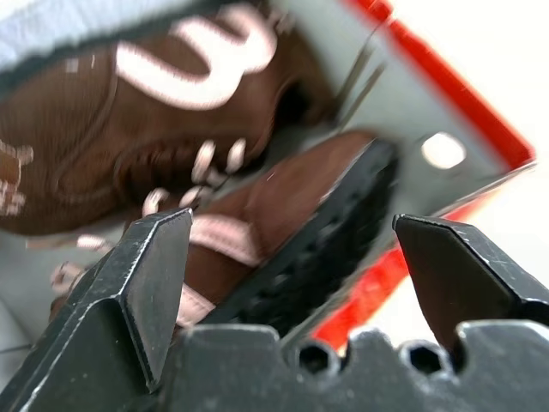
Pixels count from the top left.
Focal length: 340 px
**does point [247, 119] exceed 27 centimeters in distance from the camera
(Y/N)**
N

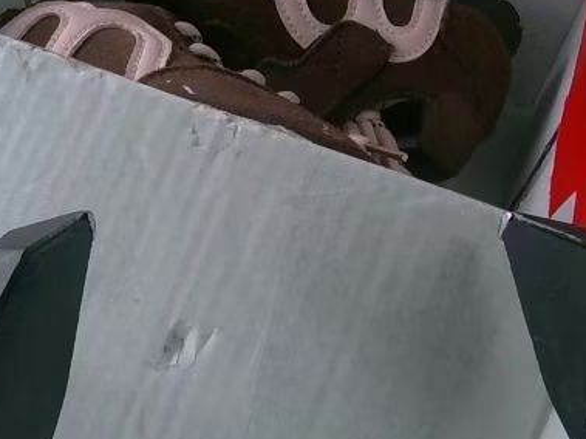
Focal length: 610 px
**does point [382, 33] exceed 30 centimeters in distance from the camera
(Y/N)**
N

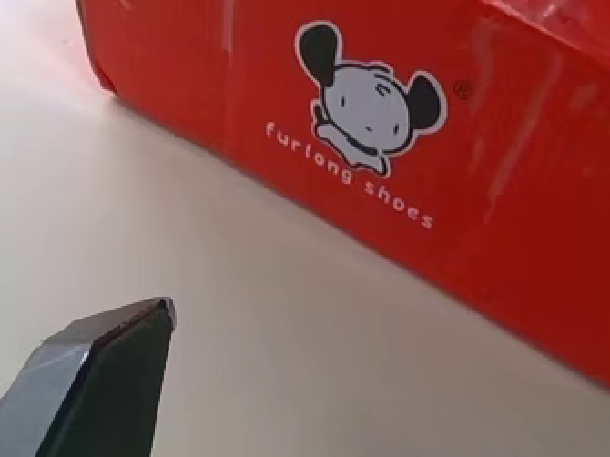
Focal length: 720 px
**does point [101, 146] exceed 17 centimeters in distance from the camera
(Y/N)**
Y

